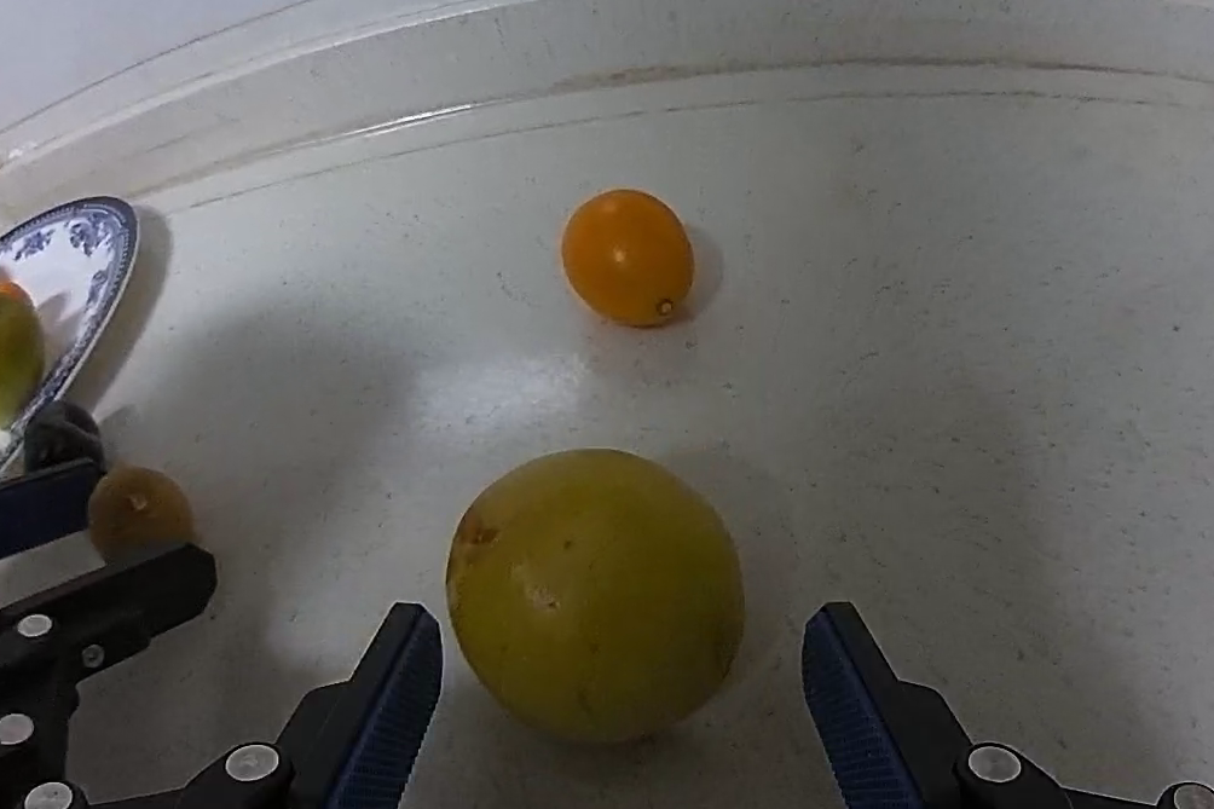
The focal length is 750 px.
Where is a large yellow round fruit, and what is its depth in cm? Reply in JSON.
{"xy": [597, 594], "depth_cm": 9.9}
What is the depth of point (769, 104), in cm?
26.7
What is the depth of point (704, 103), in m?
0.272
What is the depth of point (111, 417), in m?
0.202
